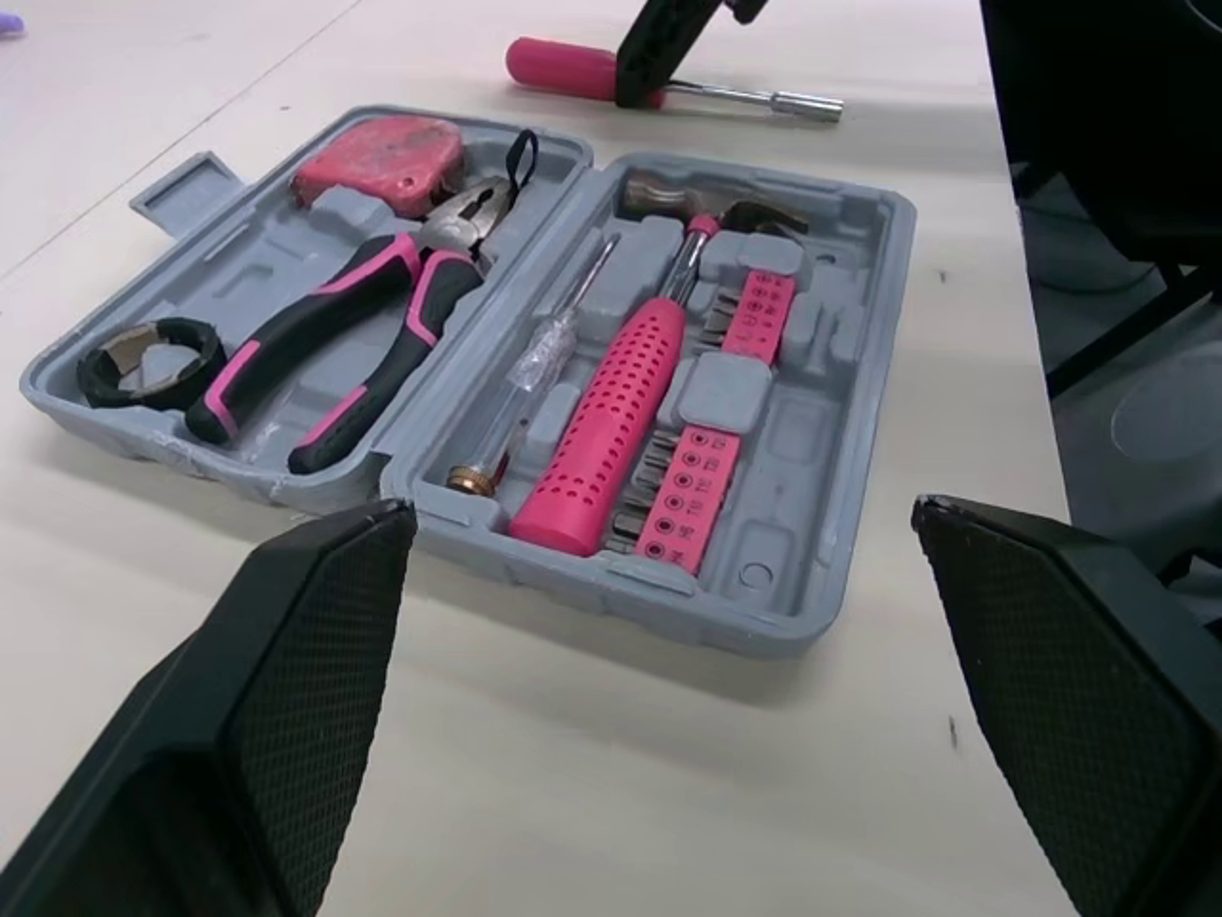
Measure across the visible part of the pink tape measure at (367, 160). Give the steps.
Actual span ≈ 6.1 cm
Edge pixels: (313, 154), (459, 172)
Apparent span = √((459 − 313)² + (172 − 154)²) = 147 px
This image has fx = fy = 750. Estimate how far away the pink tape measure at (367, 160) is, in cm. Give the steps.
Depth = focal length × actual span ÷ apparent span = 750 × 6.1 ÷ 147 = 31.1 cm
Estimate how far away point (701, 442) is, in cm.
20.3
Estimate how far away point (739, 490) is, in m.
0.202
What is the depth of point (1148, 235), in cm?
83.9
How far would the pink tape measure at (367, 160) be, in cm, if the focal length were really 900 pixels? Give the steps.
Depth = focal length × actual span ÷ apparent span = 900 × 6.1 ÷ 147 = 37.3 cm
